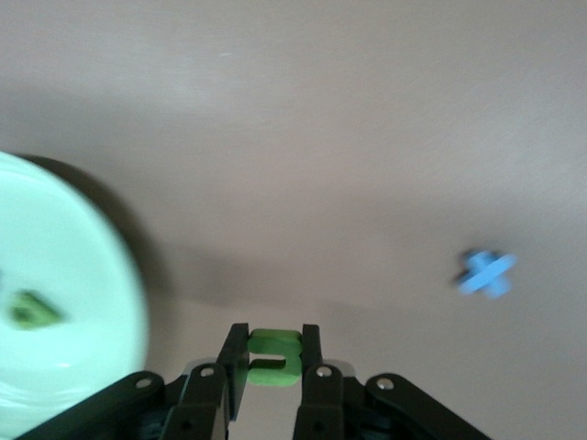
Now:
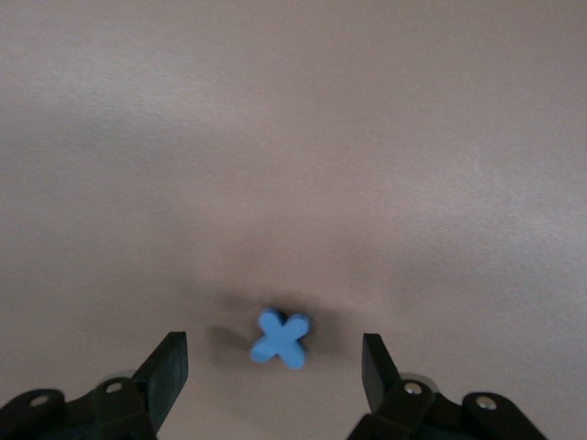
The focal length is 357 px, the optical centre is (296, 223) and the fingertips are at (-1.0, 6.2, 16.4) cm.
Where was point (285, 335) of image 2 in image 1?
[493, 269]
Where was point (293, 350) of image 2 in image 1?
[500, 280]
